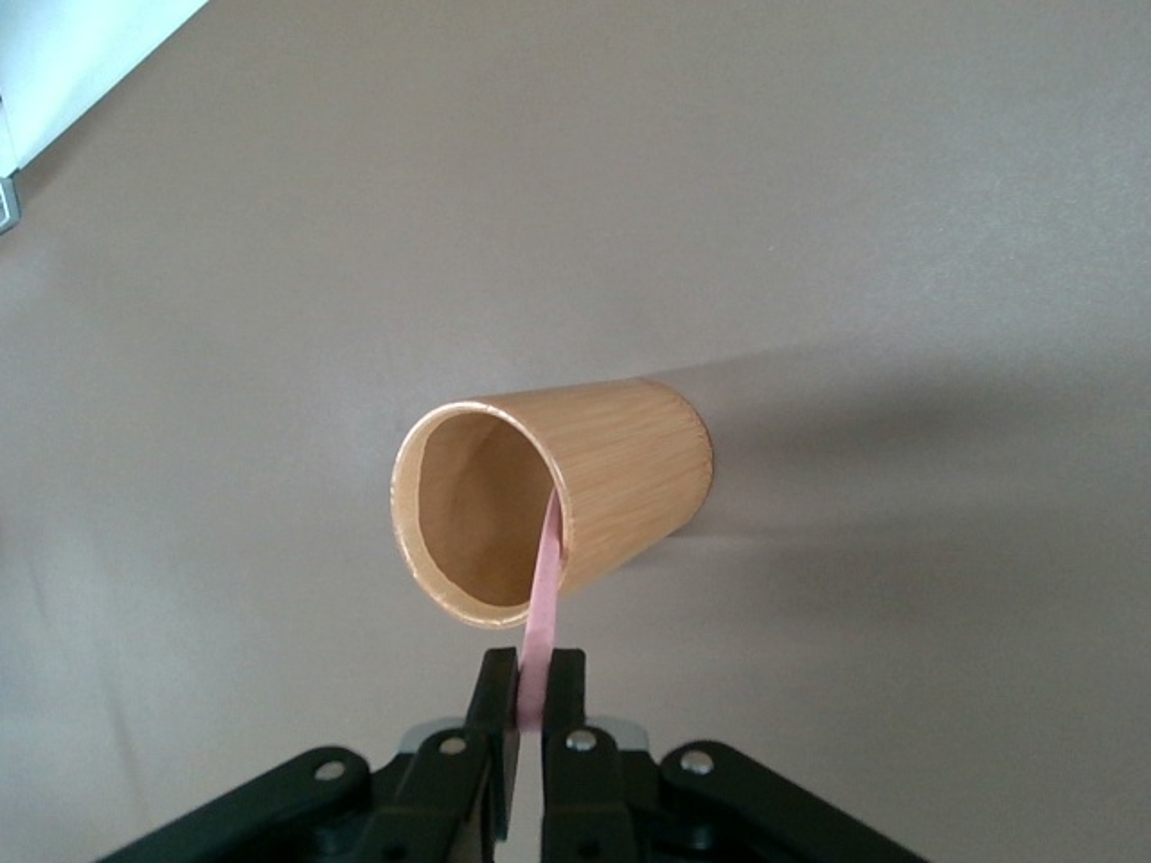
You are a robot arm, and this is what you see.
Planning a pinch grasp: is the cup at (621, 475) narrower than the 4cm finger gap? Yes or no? no
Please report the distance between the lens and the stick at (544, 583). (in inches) 7.1in
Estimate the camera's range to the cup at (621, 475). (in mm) 253mm
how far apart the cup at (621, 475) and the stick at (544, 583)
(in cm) 8.1cm
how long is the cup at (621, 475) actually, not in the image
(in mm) 141mm
